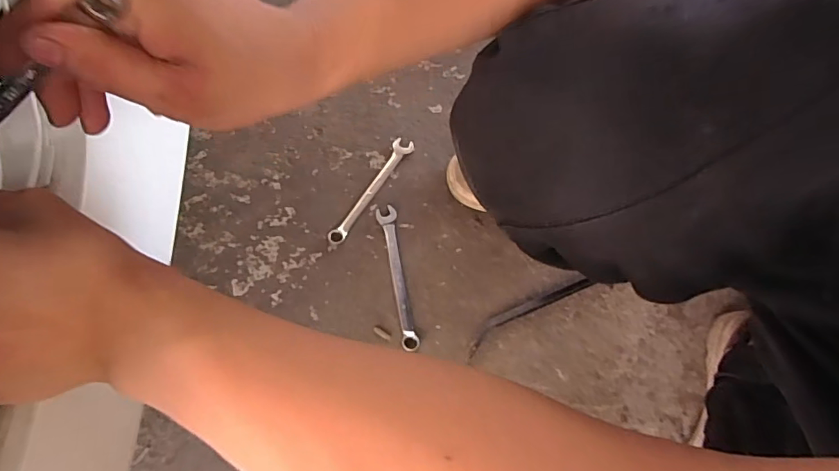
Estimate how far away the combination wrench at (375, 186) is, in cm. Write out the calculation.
Edge pixels: (407, 141), (328, 244)
Physical span parallel to the image plane ≈ 16.2 cm
Span in pixels = √((407 − 328)² + (244 − 141)²) = 130 px
Focal length ≈ 480 px
Depth = focal length × physical span / span in pixels = 480 × 16.2 / 130 = 59.8 cm
